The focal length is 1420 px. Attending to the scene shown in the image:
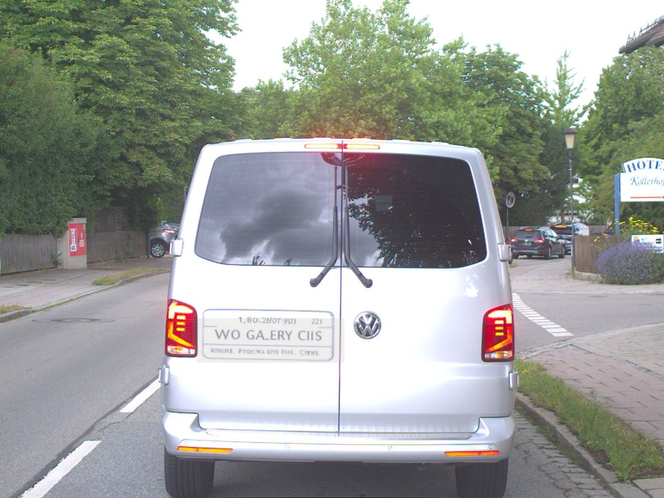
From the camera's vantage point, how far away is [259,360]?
6.97 metres

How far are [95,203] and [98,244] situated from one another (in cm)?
148

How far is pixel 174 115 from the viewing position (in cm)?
4630

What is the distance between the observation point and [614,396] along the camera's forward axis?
12.0m

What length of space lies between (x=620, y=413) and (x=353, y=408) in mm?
3807

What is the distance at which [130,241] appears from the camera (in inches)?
1986

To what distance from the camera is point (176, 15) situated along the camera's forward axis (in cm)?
4638

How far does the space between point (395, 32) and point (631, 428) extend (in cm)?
7034

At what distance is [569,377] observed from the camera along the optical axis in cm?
1359

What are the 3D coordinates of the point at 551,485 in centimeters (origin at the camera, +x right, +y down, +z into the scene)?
(131, 140, 848)

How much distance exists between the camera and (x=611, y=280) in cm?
3357

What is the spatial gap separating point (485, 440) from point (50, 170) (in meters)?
33.5

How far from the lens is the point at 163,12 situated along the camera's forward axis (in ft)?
150

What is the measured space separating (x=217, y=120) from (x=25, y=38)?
8966mm

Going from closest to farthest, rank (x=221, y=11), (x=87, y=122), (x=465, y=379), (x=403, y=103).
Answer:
(x=465, y=379)
(x=87, y=122)
(x=221, y=11)
(x=403, y=103)

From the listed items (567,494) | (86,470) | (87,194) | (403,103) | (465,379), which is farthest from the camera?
(403,103)

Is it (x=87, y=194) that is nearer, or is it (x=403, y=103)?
(x=87, y=194)

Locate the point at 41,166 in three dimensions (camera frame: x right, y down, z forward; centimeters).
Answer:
(-781, -221, 3816)

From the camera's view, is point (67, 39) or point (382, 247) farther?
point (67, 39)

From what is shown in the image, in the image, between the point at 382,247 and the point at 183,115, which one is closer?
the point at 382,247

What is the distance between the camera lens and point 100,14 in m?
45.3

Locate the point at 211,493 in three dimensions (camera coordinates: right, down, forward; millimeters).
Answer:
(-592, 1191, 6966)

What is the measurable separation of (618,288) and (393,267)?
2502 cm
